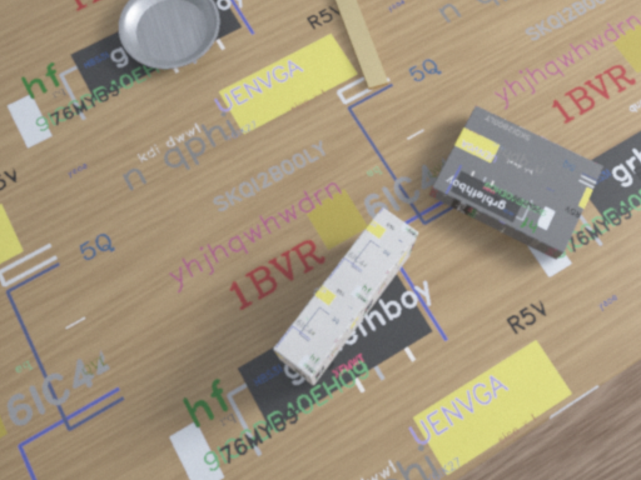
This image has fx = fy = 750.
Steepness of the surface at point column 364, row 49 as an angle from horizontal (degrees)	0
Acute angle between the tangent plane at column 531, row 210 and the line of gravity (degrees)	90
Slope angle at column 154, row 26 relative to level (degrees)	0
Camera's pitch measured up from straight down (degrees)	15
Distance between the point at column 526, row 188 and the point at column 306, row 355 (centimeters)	27.8
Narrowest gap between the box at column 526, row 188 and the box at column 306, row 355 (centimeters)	6.3
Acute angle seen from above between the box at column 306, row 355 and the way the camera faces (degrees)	42
